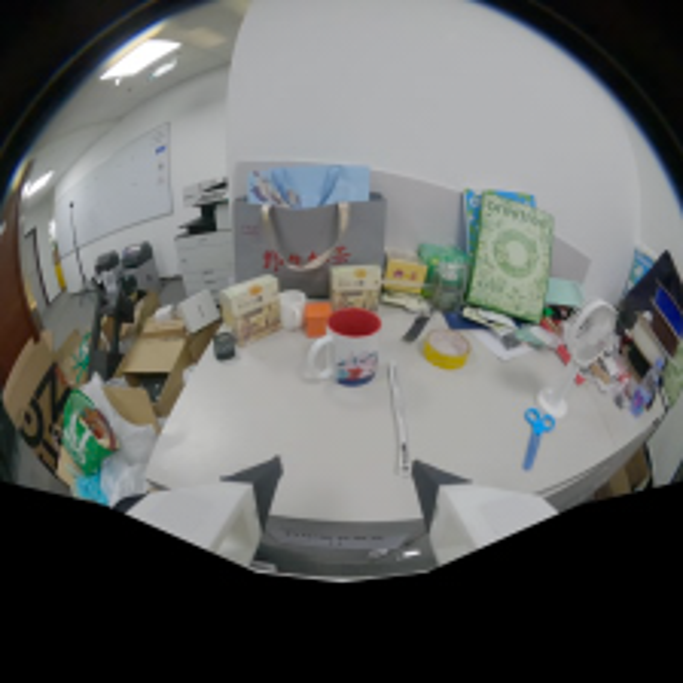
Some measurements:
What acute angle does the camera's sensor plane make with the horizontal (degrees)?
~53°
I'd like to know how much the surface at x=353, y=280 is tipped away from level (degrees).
~85°
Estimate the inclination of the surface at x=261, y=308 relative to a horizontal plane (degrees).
~90°
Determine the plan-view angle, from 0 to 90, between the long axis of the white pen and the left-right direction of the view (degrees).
~88°
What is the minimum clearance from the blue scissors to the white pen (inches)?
~6.7 in
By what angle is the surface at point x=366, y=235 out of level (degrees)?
~89°
